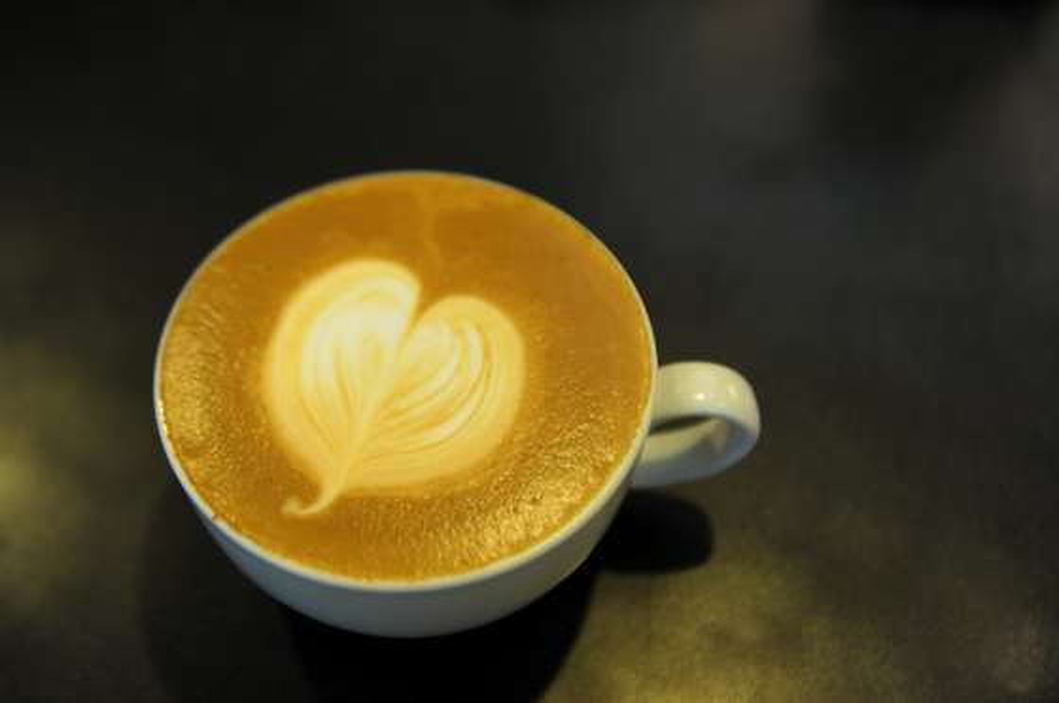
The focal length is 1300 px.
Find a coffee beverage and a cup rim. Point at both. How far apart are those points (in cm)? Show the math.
Coffee beverage: pixel (403, 377), depth ≈ 27.7 cm
Cup rim: pixel (398, 584), depth ≈ 24.3 cm
Gap across the image ≈ 3.8 cm
Depth gap = 27.7 - 24.3 = 3.4 cm
Straight-line distance = sqrt(gap across the image^2 + depth gap^2) = sqrt(3.8^2 + 3.4^2) = 5.1 cm
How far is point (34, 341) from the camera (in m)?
0.345
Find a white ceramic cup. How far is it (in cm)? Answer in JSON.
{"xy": [502, 586], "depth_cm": 25.0}
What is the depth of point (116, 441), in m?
0.325
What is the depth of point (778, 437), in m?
0.329
